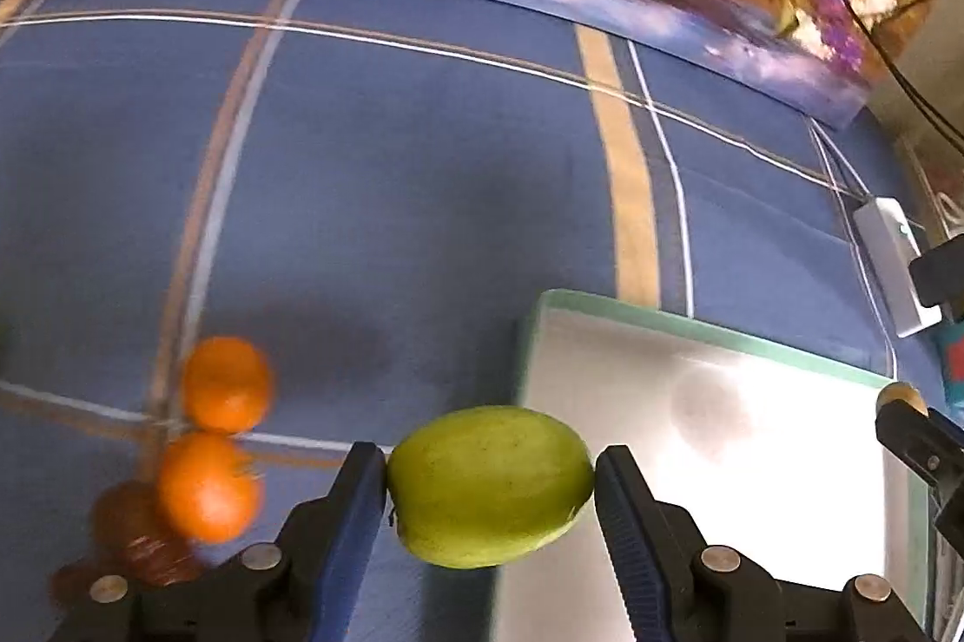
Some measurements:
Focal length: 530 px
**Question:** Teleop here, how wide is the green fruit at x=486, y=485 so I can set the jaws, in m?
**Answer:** Around 0.043 m across.

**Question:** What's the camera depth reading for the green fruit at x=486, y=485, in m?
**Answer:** Roughly 0.102 m.

